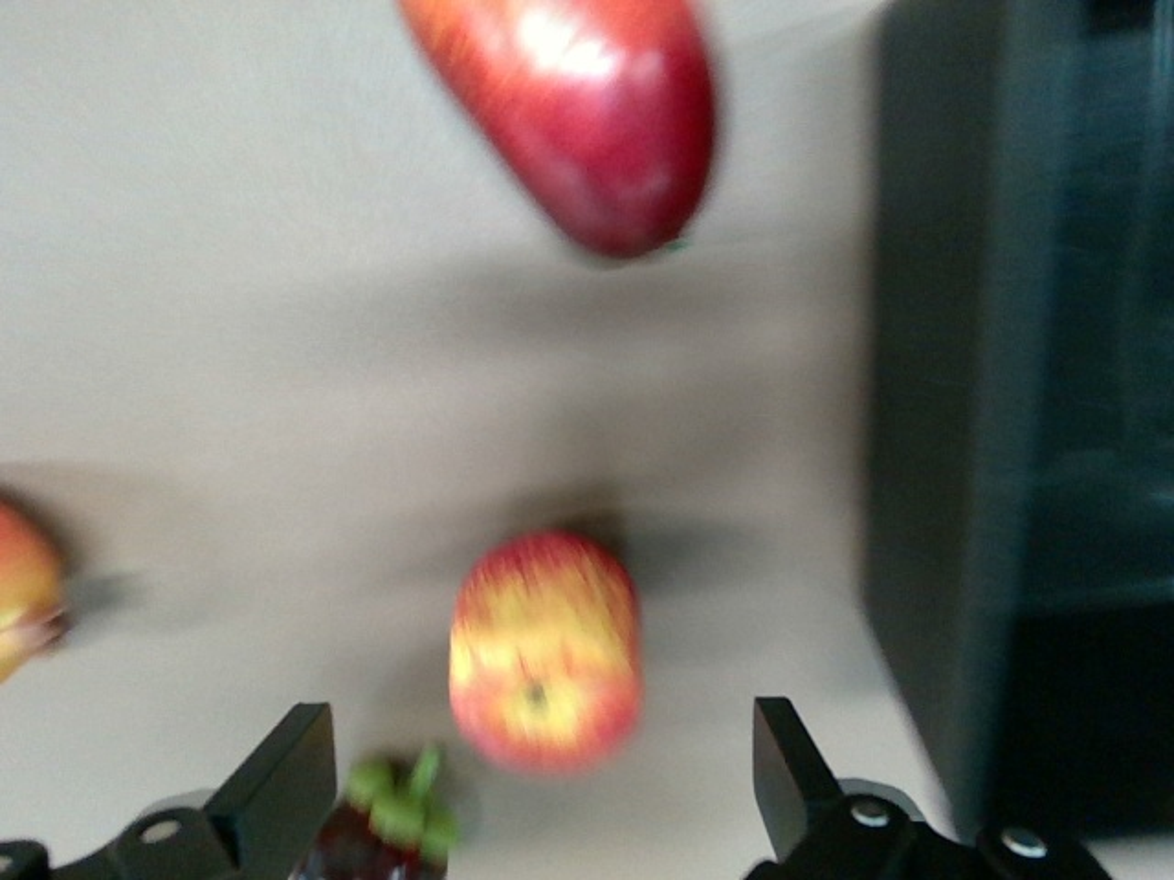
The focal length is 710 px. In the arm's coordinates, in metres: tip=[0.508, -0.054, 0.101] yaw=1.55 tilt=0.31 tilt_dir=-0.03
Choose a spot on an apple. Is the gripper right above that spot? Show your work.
Apple: pixel (543, 646)
Going straight down, the gripper lands at: (565, 499)
Error right in the image ≈ -0.005 m
Error up in the image ≈ -0.017 m
Image right, in the arm's axes = (cos(yaw), sin(yaw)) = (cos(1.55), sin(1.55)) = (0.021, 1.000)
Image up, in the arm's axes = (-sin(yaw), cos(yaw)) = (-1.000, 0.021)
Move = error right × image right + error up × image up = -0.005 × (0.021, 1.000) + (-0.017) × (-1.000, 0.021) = (0.017, -0.005) m
Goal = tip + move = (0.508, -0.054) + (0.017, -0.005) = (0.525, -0.059) m
Distance to move = √(0.017² + (-0.005)²) = 0.018 m
Lined up (within 0.02 m)? 0.018 < 0.02, so yes
